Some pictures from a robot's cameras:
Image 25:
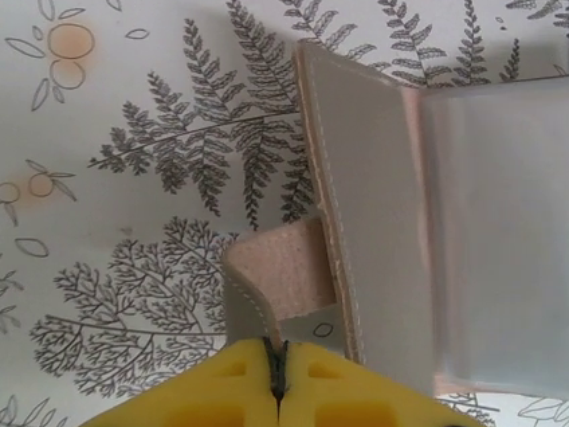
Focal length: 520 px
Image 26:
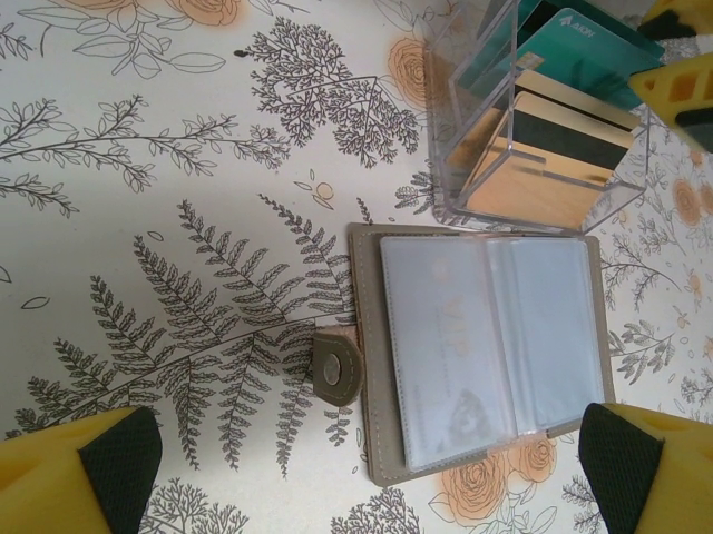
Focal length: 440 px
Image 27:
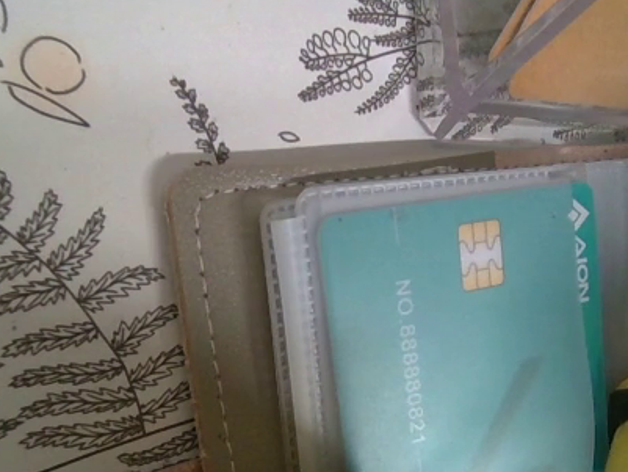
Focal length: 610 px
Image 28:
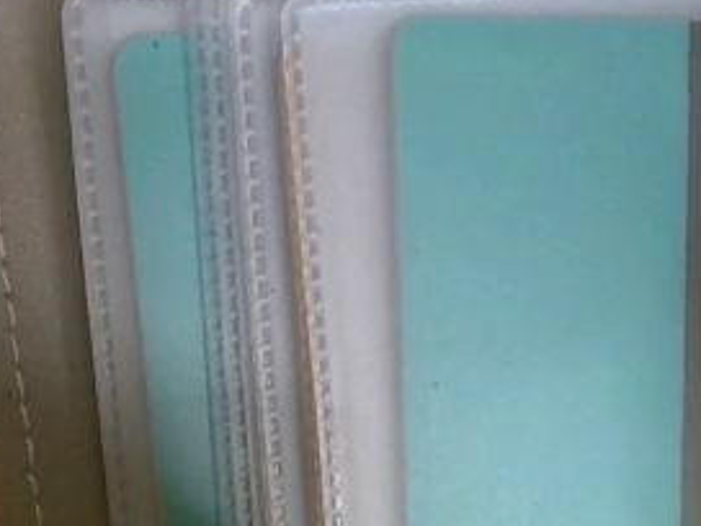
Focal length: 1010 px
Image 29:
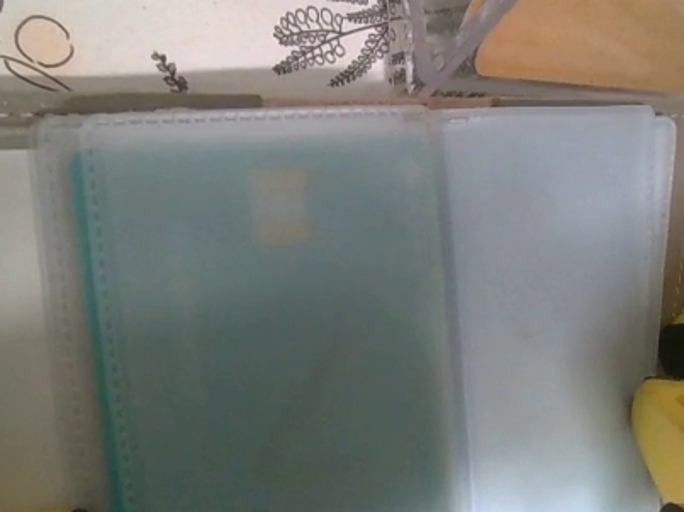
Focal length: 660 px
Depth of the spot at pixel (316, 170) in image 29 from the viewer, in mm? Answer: The camera is 104 millimetres from the spot at pixel (316, 170) in image 29.
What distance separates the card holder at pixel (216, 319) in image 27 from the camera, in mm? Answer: About 87 millimetres.
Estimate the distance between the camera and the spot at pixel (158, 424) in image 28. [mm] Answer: It's roughly 86 millimetres from the lens.
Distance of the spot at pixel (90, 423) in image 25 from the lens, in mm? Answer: Approximately 66 millimetres.
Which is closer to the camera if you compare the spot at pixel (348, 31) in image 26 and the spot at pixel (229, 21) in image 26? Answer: That would be the spot at pixel (229, 21) in image 26.
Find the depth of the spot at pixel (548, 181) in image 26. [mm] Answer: 203 millimetres.
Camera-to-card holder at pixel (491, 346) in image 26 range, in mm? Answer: It's about 198 millimetres away.
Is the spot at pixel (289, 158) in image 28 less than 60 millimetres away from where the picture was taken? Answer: No
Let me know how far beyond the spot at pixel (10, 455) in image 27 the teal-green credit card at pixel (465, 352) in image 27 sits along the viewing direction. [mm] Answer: Approximately 21 millimetres.
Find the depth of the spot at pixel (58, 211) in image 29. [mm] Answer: That's 92 millimetres.
